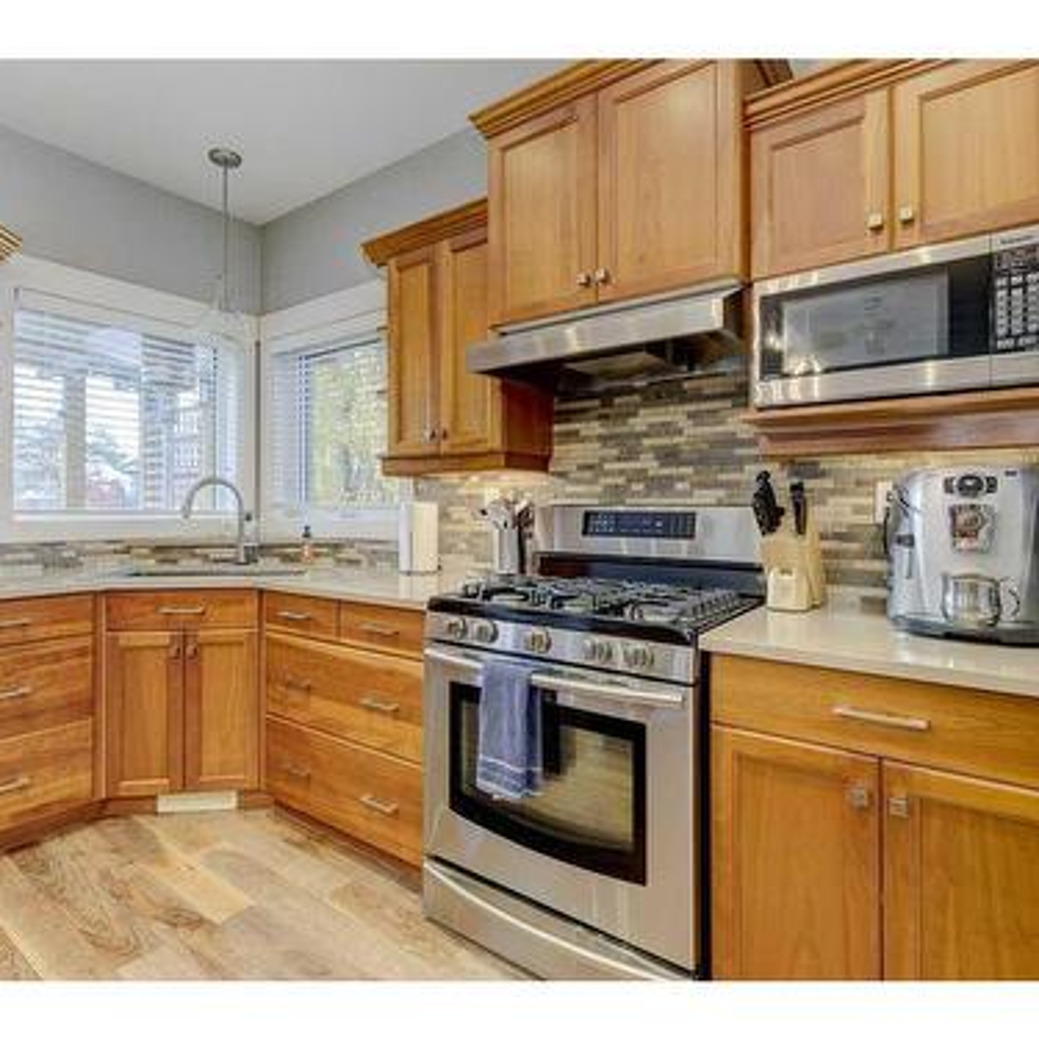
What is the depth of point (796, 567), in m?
1.798
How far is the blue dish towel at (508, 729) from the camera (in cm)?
171.1
